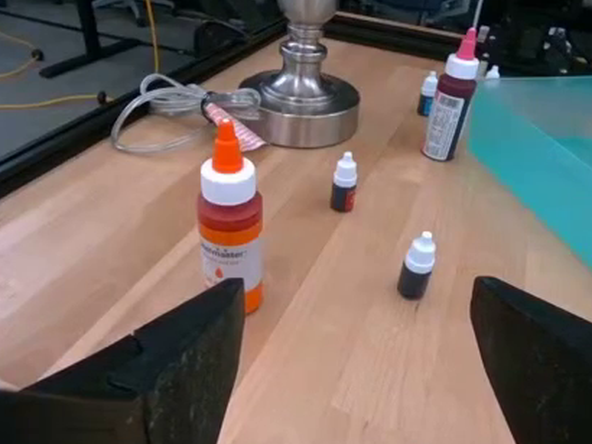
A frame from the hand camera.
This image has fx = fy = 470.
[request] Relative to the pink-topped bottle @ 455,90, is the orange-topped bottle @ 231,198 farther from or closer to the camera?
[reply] closer
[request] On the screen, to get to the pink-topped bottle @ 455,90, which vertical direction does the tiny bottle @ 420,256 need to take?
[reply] up
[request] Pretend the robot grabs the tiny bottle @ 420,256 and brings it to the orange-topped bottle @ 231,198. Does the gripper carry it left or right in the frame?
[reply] left
